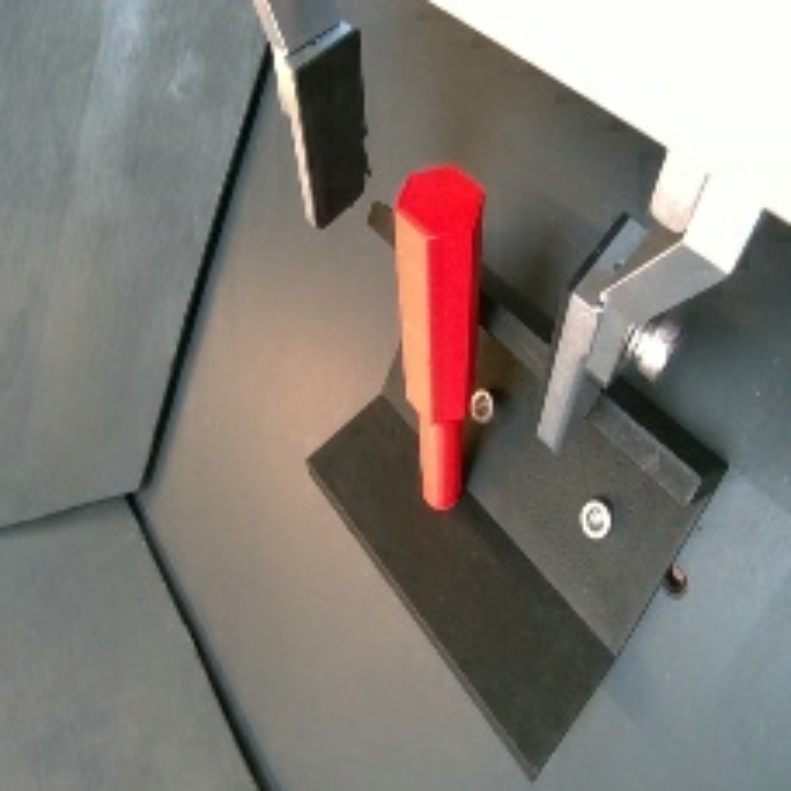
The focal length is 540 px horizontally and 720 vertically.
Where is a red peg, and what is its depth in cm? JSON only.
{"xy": [438, 209], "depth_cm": 12.9}
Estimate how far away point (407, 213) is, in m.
0.13
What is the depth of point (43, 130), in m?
0.29
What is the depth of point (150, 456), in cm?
36.9
